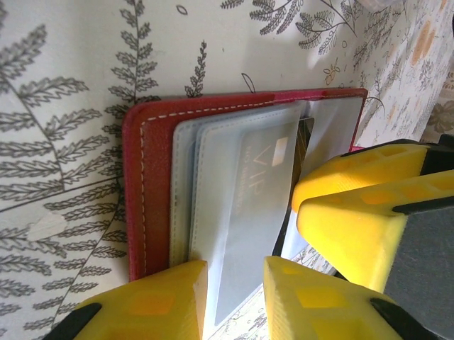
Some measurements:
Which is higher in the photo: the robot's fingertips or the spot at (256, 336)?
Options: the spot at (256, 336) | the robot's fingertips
the robot's fingertips
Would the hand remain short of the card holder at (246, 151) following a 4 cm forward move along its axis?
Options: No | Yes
No
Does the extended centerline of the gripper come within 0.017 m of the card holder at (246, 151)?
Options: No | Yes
No
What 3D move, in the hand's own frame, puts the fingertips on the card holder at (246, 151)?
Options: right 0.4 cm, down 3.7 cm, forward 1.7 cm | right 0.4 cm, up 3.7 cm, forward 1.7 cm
right 0.4 cm, up 3.7 cm, forward 1.7 cm
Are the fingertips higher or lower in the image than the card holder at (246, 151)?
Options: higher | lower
lower
